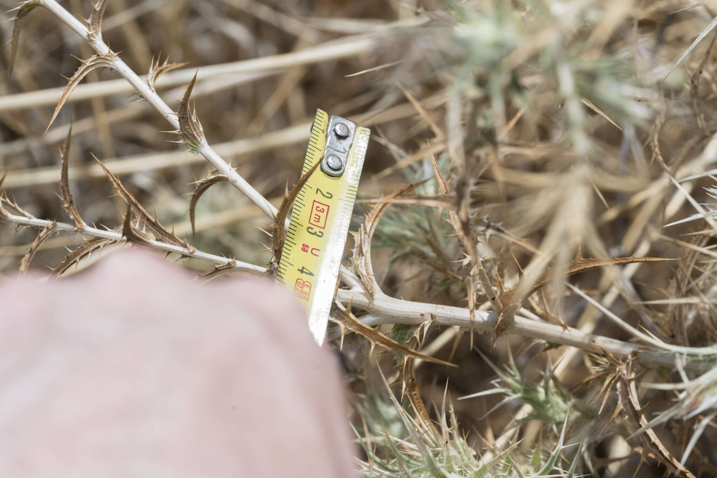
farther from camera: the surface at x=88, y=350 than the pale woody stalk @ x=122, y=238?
Nope

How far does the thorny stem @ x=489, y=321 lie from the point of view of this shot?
16.5 cm

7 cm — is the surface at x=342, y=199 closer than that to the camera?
Nope

